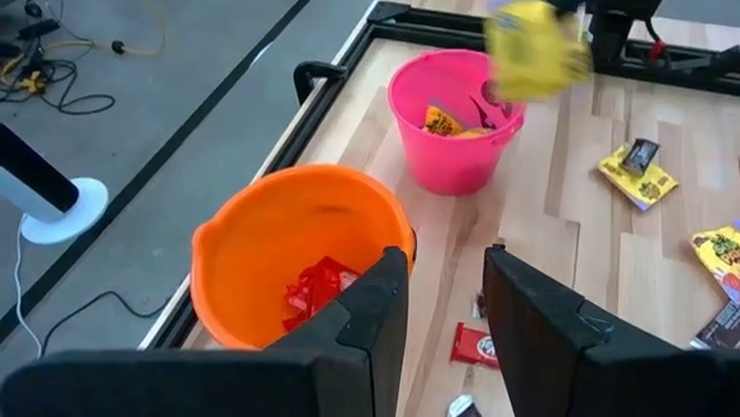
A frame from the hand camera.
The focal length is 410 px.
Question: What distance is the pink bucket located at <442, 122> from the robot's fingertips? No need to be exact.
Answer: 40 cm

